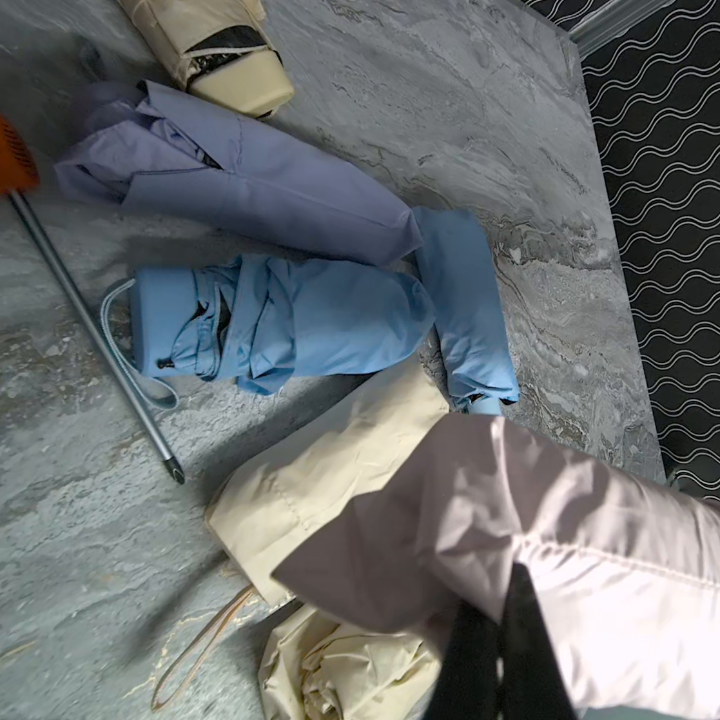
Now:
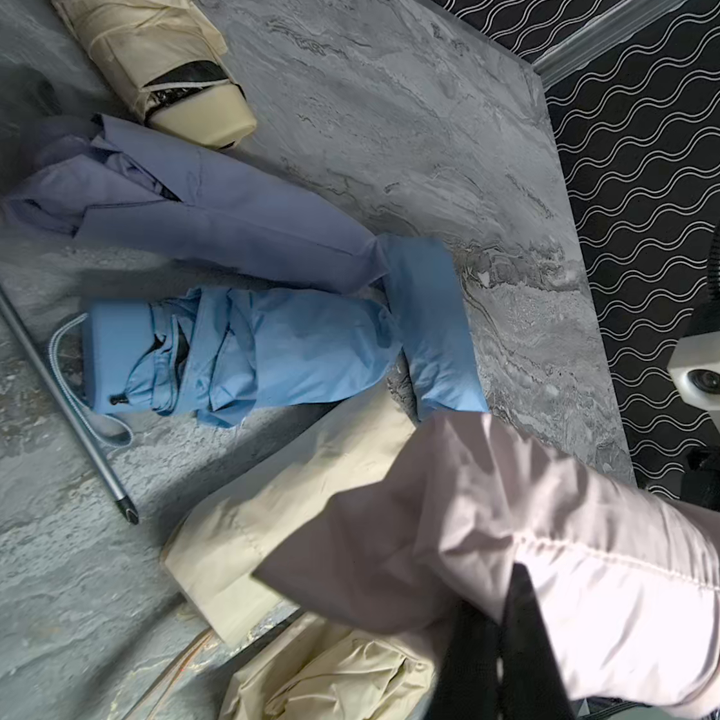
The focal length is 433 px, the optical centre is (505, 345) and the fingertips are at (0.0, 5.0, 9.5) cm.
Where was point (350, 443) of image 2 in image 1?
[384, 414]
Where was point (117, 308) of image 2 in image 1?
[163, 275]
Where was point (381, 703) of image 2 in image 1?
[411, 666]
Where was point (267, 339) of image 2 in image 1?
[304, 309]
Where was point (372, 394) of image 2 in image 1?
[405, 368]
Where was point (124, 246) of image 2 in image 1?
[168, 213]
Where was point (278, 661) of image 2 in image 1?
[313, 620]
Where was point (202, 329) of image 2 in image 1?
[243, 297]
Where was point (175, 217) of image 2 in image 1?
[216, 185]
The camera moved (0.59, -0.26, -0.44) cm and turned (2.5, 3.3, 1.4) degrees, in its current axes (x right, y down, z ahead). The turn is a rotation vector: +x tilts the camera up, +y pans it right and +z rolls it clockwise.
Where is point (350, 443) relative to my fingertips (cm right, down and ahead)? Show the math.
Match in image 1: (384, 414)
Lens distortion: small
With the camera's turn undone = (384, 414) rotated by (-2.5, -3.3, -1.4) degrees = (358, 438)
Shift in x = 358 - 350 = 8 px, too small to triangulate
Estimated depth ~ 28.8 cm
Right of the camera ~ -10.2 cm
Down from the camera ~ 6.1 cm
From the fingertips = (right, down, depth) - fingertips = (-10.2, 6.1, 28.8) - (0.0, 5.0, 9.5) = (-10.2, 1.1, 19.3) cm
Between the fingers? no
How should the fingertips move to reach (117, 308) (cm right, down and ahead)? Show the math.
Match in image 1: (163, 275)
Lens distortion: small
With the camera's turn undone = (163, 275) rotated by (-2.5, -3.3, -1.4) degrees = (121, 300)
Shift in y = 300 - 308 = -8 px, too small to triangulate
Estimated depth ~ 21.1 cm
Right of the camera = (x - centre x) * depth / focal length = (117 - 505) * 21.1 / 433 = -18.9 cm
Down from the camera = (y - centre y) * depth / focal length = (308 - 345) * 21.1 / 433 = -1.8 cm
From the fingertips = (right, down, depth) - fingertips = (-18.9, -1.8, 21.1) - (0.0, 5.0, 9.5) = (-18.9, -6.8, 11.6) cm
Between the fingers? no
